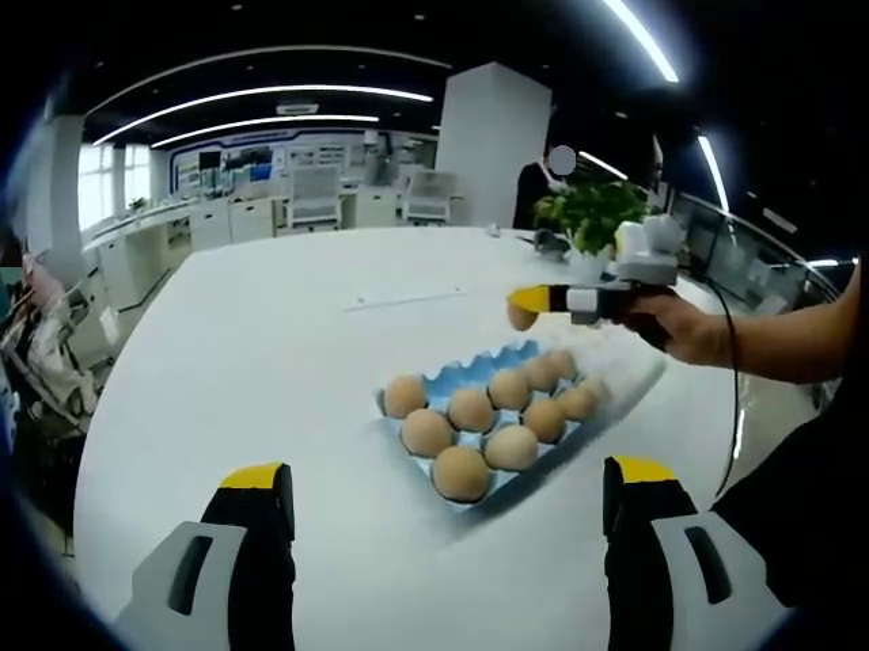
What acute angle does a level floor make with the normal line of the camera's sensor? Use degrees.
31

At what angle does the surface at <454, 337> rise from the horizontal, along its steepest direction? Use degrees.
0

